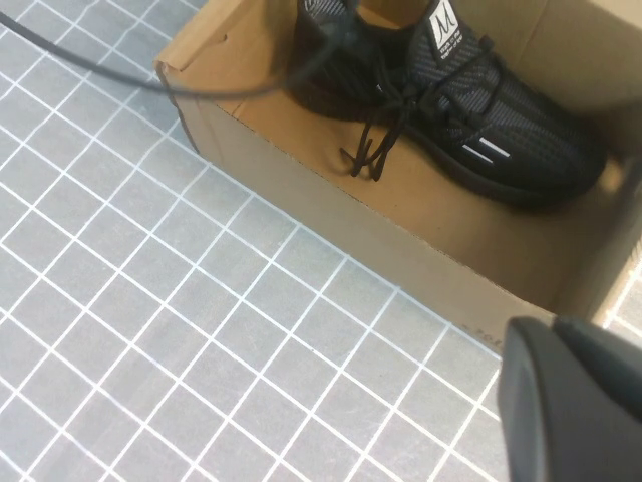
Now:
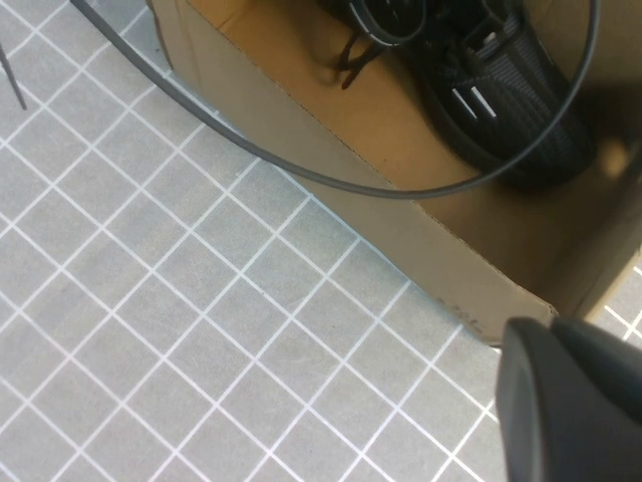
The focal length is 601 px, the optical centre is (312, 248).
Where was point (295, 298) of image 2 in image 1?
[342, 352]
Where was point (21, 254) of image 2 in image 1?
[95, 335]
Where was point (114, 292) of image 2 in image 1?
[179, 362]
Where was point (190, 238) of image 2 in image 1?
[242, 306]
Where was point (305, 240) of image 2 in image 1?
[346, 297]
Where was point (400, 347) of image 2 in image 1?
[446, 390]
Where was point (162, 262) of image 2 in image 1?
[219, 330]
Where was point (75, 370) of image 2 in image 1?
[150, 436]
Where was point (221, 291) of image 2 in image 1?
[274, 352]
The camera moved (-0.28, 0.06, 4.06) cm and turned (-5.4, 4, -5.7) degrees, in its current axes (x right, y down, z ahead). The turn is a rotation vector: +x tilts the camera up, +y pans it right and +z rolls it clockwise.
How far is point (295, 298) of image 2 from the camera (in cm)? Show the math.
Match in image 1: (342, 352)
Lens distortion: small
Without the rotation = (342, 352) rotated by (5.4, -4, 5.7) degrees = (292, 295)
Disparity in x = 292 - 295 = -3 px, too small to triangulate
Estimated depth ≈ 43.0 cm
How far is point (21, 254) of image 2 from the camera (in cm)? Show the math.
Match in image 1: (95, 335)
Lens distortion: small
Without the rotation = (95, 335) rotated by (5.4, -4, 5.7) degrees = (43, 255)
Disparity in x = 43 - 21 = 22 px
Pixels from centre = 43 - 312 = -269 px
Depth = (focal length * move right - pixels from centre * move ahead) / disparity = (601 * (-0.28) - (-269) * 4.06) / 22 = (-168.28 - (-1092.14)) / 22 = 923.86 / 22 = 42.0 cm
